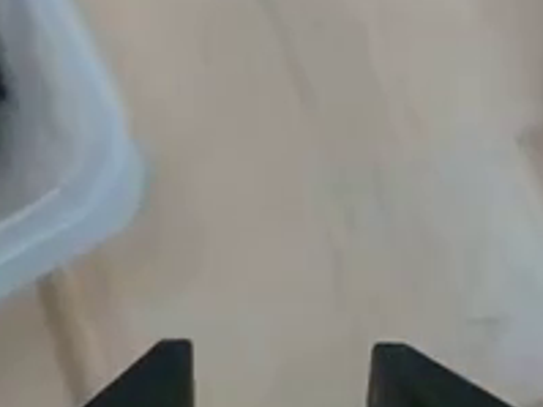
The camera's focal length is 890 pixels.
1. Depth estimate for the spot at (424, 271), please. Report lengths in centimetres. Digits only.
19.0
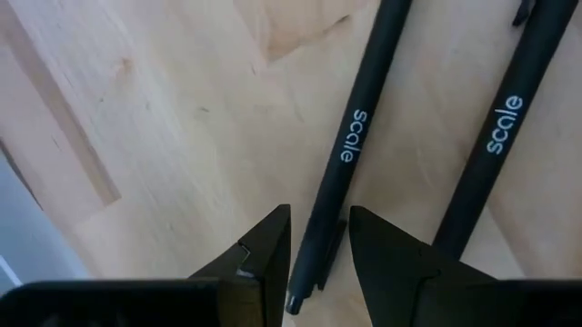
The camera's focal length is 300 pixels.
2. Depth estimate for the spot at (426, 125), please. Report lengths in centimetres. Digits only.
10.5
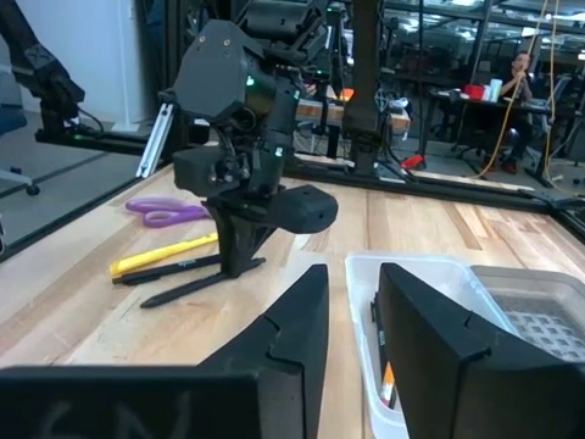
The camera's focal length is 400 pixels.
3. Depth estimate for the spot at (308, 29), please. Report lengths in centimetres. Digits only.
34.4
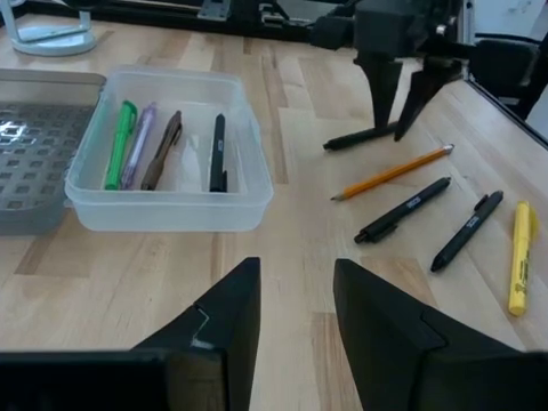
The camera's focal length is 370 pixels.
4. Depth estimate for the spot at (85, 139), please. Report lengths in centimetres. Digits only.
26.0
